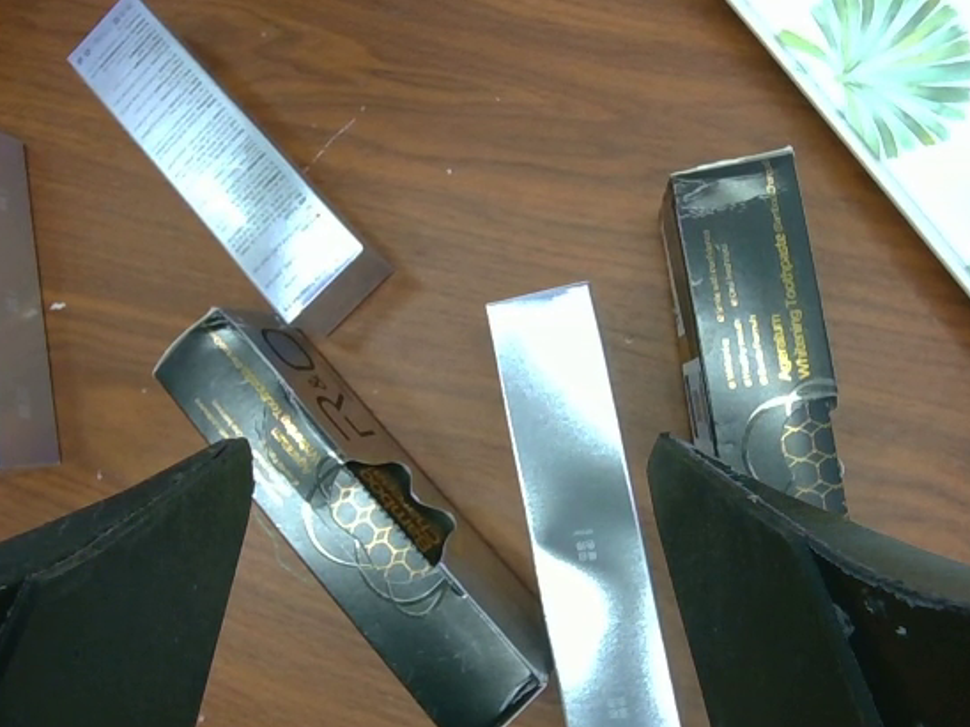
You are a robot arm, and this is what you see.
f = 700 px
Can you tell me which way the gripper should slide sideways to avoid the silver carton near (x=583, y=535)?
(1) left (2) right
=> (1) left
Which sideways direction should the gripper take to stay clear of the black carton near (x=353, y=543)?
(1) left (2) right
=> (2) right
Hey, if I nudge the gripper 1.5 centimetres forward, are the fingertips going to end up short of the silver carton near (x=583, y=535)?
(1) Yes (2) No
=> (1) Yes
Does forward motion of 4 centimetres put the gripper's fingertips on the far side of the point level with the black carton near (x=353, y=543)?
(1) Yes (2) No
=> (1) Yes
